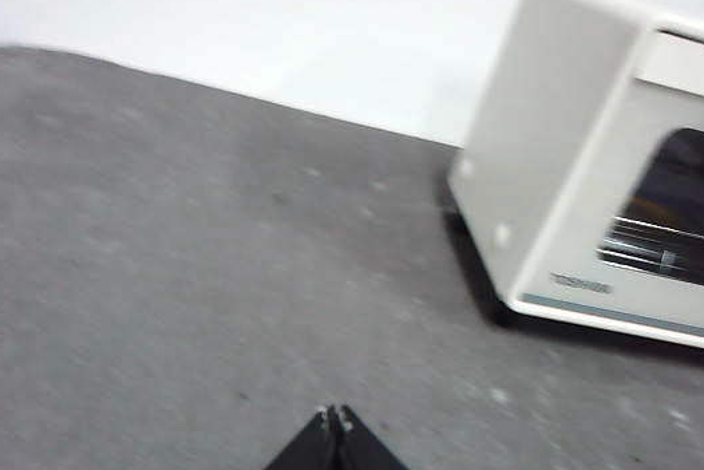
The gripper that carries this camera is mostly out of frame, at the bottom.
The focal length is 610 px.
the oven located at (620, 169) side relative to gripper (left/right): right
axial distance tip to the oven located at (620, 169): 23.9cm
Cam-frame gripper up/down to face the oven located at (620, 169): up
